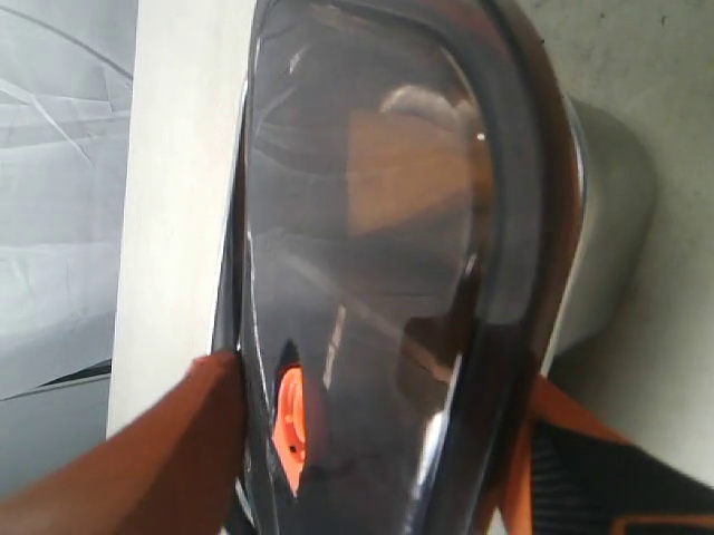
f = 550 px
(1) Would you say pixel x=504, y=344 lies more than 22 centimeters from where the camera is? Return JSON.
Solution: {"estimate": false}
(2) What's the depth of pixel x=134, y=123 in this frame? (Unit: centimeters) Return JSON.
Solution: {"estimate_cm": 48.9}
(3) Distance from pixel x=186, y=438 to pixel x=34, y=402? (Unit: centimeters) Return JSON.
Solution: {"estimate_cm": 95.5}
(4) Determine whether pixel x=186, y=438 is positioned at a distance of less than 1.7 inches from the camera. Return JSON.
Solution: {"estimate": false}
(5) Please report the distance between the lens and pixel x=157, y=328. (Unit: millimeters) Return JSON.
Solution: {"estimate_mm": 481}
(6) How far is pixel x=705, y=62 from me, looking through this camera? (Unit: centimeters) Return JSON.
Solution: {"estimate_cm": 14.6}
